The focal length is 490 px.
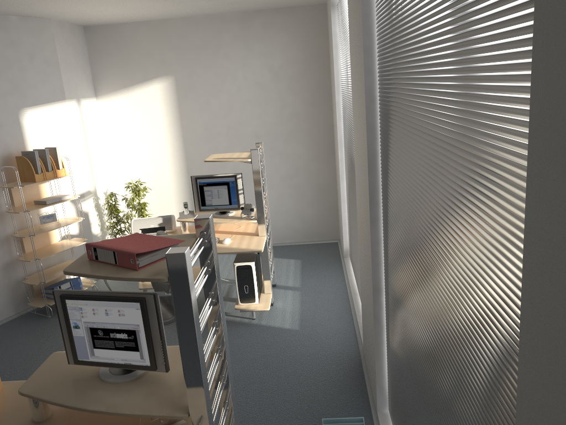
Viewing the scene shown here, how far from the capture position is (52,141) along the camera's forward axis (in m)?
5.38

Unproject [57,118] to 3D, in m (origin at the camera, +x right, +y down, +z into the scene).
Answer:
(-2.49, -1.04, 5.42)

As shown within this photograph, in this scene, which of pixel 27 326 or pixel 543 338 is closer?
pixel 543 338

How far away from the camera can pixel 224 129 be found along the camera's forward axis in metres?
6.30

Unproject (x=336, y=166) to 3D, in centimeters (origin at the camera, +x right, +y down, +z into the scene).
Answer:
(68, -59, 624)

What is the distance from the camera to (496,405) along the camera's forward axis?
1.11 metres

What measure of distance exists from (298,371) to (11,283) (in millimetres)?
3246

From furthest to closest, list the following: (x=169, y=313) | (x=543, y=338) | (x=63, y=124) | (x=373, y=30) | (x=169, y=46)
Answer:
(x=169, y=46)
(x=63, y=124)
(x=169, y=313)
(x=373, y=30)
(x=543, y=338)

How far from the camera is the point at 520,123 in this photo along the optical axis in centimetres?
88

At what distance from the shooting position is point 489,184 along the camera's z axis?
3.45 ft

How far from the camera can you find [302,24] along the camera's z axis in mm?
5928

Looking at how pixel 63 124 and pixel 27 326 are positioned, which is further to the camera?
pixel 63 124

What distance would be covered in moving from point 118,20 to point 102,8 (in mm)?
951

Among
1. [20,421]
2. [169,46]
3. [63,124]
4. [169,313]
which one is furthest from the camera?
[169,46]

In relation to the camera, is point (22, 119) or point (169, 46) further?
point (169, 46)

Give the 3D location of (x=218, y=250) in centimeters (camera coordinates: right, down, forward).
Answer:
(-57, 34, 437)

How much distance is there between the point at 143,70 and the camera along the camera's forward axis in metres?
6.15

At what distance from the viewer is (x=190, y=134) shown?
249 inches

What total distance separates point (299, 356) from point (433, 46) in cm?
301

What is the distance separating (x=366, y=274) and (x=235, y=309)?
5.69 ft

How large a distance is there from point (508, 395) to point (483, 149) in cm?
52

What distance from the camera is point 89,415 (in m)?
2.24

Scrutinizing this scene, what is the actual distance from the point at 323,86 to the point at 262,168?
5.70ft
